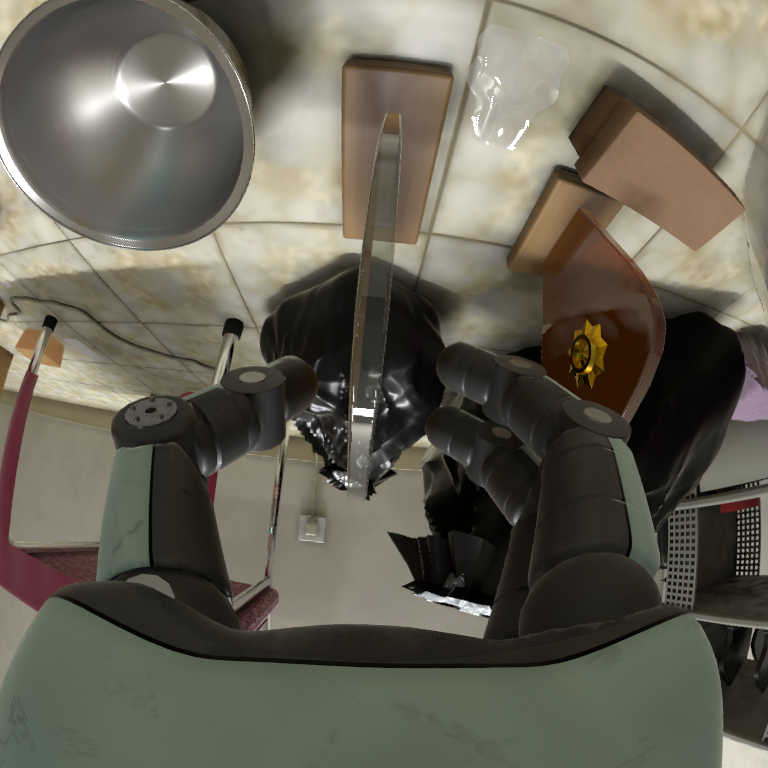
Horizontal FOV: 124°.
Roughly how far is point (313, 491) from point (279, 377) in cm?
102.7

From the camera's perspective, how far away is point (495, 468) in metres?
0.124

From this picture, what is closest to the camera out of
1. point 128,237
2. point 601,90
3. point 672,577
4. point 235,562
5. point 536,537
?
point 536,537

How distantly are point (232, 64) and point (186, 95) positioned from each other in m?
0.114

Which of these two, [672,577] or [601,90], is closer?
[601,90]

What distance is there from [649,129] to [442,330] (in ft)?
1.112

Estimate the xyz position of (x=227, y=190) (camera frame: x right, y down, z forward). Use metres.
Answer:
(-0.090, -0.111, 0.168)

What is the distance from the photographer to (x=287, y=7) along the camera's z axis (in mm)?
106

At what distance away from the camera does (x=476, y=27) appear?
0.115m

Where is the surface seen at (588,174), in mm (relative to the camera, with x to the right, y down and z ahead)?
(116, -119, 152)

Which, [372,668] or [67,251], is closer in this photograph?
[372,668]

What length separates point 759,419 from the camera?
35.7 cm

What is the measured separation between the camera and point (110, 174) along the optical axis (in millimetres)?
168

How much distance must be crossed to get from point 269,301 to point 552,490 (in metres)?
0.390

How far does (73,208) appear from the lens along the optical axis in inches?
6.10

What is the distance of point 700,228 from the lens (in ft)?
0.522

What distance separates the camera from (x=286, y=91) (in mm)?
161

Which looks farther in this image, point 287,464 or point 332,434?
point 287,464

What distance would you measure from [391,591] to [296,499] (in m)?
0.433

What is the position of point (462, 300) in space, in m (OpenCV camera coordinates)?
(0.086, -0.091, 0.373)

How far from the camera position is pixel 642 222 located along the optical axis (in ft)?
0.733

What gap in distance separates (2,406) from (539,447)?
2222 mm

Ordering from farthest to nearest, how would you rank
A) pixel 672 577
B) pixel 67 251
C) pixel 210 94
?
pixel 672 577, pixel 67 251, pixel 210 94
